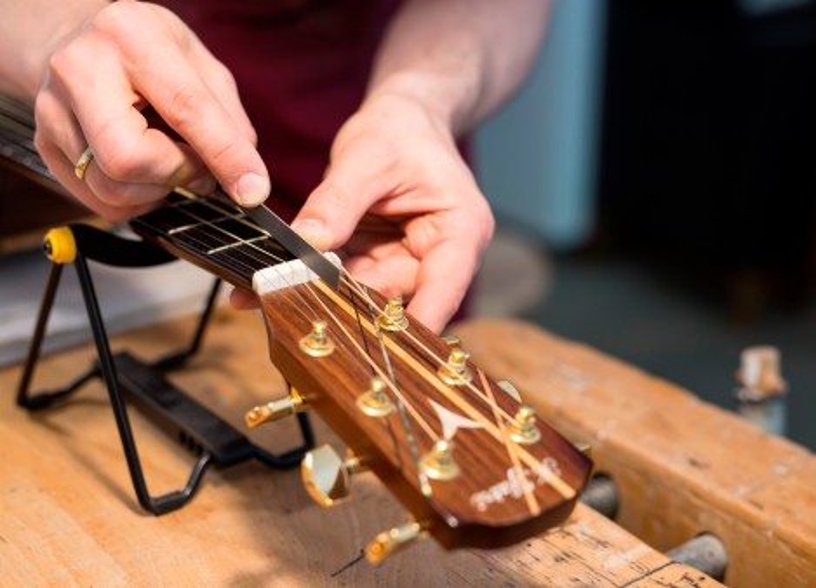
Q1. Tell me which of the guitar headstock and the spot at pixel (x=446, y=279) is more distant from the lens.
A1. The spot at pixel (x=446, y=279).

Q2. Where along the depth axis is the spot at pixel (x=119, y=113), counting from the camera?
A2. About 744 mm.

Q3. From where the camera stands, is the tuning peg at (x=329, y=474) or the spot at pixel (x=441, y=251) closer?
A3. The tuning peg at (x=329, y=474).

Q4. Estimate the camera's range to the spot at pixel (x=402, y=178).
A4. About 825 mm.

